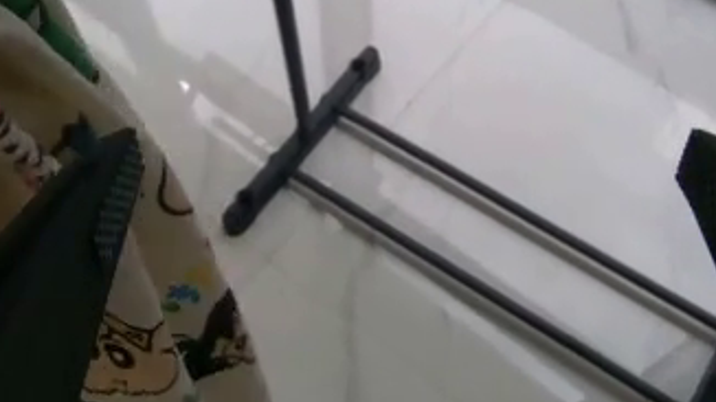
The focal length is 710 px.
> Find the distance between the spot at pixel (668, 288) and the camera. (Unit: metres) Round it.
about 1.11 m
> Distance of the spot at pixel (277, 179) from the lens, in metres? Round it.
about 1.20 m
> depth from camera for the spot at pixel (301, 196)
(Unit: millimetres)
about 1214 mm
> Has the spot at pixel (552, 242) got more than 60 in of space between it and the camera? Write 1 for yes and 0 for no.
0
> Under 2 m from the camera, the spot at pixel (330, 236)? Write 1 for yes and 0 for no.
1
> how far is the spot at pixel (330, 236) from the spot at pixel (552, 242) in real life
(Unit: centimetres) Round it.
about 36 cm
